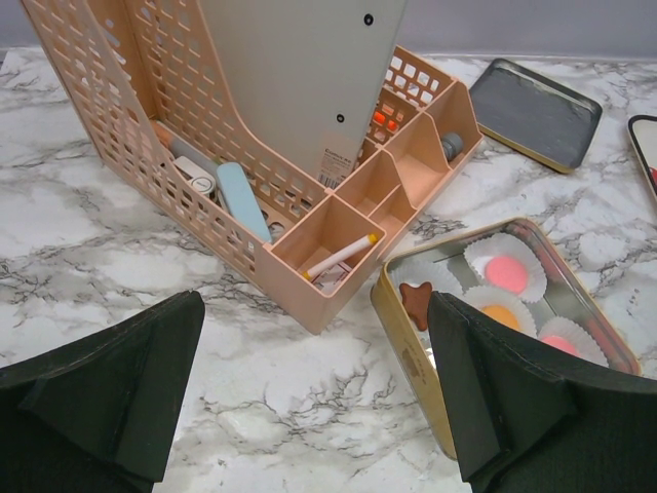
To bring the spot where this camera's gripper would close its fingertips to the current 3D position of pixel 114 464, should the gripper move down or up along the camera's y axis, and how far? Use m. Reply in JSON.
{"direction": "down", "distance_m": 0.029}

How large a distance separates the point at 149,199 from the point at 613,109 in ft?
2.31

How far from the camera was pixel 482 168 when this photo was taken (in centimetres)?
52.9

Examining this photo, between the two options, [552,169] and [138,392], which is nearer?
[138,392]

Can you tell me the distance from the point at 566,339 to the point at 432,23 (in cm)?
49.8

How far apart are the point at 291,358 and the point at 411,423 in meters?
0.12

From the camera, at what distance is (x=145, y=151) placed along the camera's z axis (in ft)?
1.16

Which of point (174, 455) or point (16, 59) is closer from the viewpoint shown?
point (174, 455)

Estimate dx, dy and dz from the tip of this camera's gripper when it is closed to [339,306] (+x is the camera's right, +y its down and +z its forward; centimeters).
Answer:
(1.4, 3.2, 22.7)

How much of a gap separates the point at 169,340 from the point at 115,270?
12.39 inches

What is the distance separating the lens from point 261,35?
353mm

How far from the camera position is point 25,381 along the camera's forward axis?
0.226ft

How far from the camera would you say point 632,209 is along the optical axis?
528 mm

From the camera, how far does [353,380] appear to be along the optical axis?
1.199ft

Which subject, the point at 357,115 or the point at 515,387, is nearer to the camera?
the point at 515,387

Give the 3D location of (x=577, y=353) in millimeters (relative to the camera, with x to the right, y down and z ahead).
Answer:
(242, 101, 393)

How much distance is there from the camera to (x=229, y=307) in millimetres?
385

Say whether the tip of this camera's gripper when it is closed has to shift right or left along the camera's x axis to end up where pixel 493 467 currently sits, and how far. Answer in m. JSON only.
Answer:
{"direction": "right", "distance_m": 0.043}

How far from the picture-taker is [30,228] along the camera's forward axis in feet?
1.31

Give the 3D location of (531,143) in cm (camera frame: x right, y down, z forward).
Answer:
(28.4, -15.4, 56.8)

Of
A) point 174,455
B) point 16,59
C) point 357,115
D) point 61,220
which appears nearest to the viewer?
point 174,455

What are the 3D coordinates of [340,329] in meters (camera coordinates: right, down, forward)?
(0.008, 0.075, 0.389)

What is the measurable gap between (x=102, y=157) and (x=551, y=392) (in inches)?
19.32

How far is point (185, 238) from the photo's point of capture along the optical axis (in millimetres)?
416

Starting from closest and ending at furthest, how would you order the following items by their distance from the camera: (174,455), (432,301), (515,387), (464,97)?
1. (515,387)
2. (432,301)
3. (174,455)
4. (464,97)

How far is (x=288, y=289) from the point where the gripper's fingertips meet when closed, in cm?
19.8

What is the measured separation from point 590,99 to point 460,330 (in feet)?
2.25
